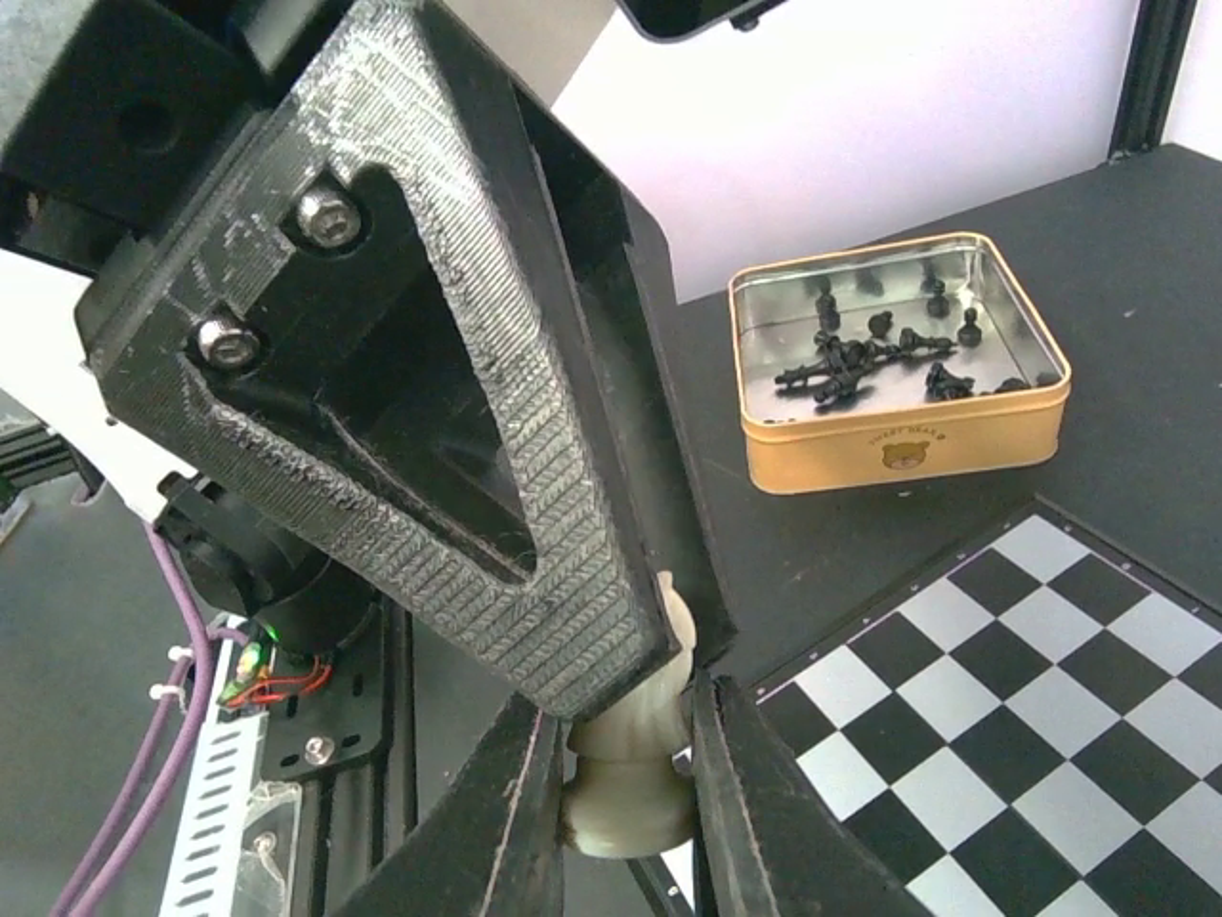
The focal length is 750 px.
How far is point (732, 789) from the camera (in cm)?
6.4
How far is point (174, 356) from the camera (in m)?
0.091
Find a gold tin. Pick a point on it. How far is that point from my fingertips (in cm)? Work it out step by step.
Where the fingertips would meet: at (624, 720), depth ≈ 9.6 cm
Gold tin: at (884, 438), depth ≈ 43.0 cm
Forward = object depth - fingertip depth = 43.0 - 9.6 = 33.4 cm
Right of the fingertips ≈ 16.0 cm
Down from the fingertips ≈ -4.6 cm
Distance = √(forward² + right² + down²) = √(33.4² + 16.0² + (-4.6)²) = 37.3 cm
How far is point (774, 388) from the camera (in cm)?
53.2
